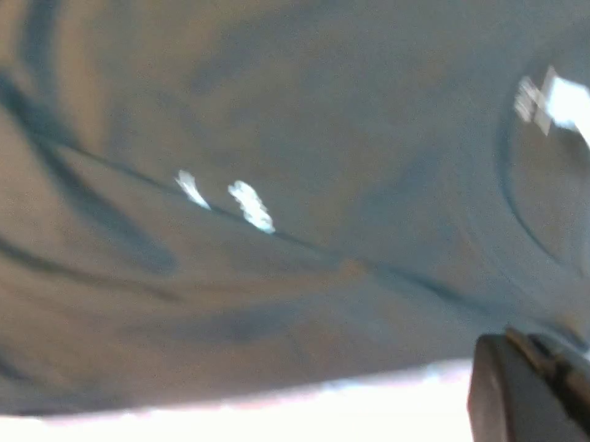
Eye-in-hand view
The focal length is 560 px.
(1) 160 mm: is the shirt @ (274, 123) farther than that from the camera? (yes/no)
Solution: yes
(2) What's the camera's distance to the spot at pixel (447, 42)? In mm, please. Roughly is fine.
Solution: about 285 mm
(3) Give me the direct distance from the shirt @ (274, 123) to the spot at pixel (568, 142). In mm, please. Roughly is fine.
Solution: about 148 mm
(4) Depth of the spot at pixel (11, 416) from the viewer? In mm, please. Roughly is fine.
Solution: about 292 mm
(5) distance camera the spot at pixel (568, 142)
In mm, please. Roughly is fine.
Solution: about 277 mm
(6) Please give distance of the spot at pixel (344, 150) from the spot at pixel (11, 416). In mm, please. Roughly is fine.
Solution: about 220 mm
(7) Tell me the distance between the spot at pixel (447, 42) and the spot at pixel (356, 310). In mm, please. Roughly is fine.
Solution: about 145 mm
